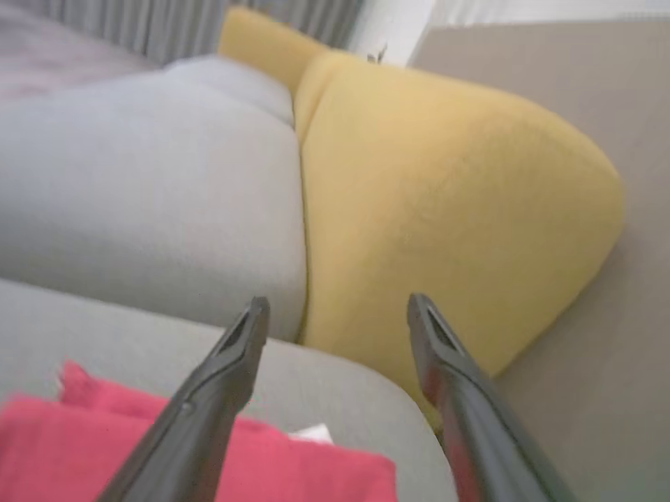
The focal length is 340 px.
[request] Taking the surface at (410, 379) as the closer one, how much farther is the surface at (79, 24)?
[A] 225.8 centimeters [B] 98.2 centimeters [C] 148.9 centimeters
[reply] A
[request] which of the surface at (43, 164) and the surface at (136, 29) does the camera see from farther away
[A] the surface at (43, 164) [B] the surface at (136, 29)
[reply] B
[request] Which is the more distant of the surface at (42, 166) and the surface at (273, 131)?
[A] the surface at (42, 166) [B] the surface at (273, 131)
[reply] B
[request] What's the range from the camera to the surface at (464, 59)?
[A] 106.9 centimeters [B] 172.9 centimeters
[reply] A
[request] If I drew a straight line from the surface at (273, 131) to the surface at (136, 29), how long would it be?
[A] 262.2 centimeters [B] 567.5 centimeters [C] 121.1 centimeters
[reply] A
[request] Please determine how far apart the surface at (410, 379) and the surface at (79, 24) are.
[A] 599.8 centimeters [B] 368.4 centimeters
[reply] B
